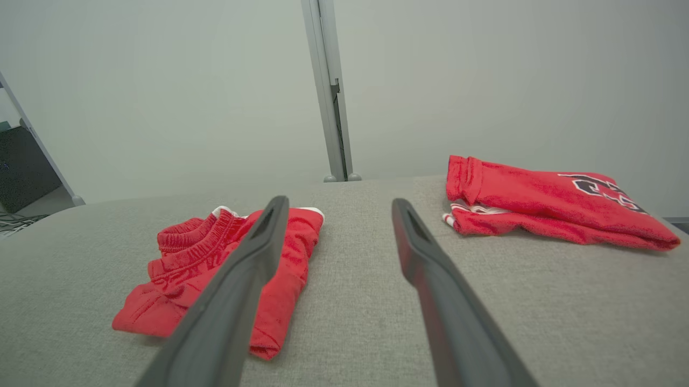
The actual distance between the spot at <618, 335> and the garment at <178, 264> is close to 13.7 in.
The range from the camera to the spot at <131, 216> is 17.3 in.
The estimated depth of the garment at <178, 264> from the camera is 9.0 in.
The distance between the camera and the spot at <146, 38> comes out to 25.4 in.
